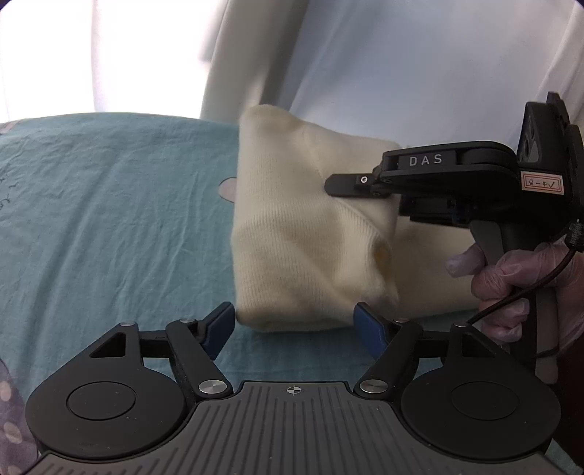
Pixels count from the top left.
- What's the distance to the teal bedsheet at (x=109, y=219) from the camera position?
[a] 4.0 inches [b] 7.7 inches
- b
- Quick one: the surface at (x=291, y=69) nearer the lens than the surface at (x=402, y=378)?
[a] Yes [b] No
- b
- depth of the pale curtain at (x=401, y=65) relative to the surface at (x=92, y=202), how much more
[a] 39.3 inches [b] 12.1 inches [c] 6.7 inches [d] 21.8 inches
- c
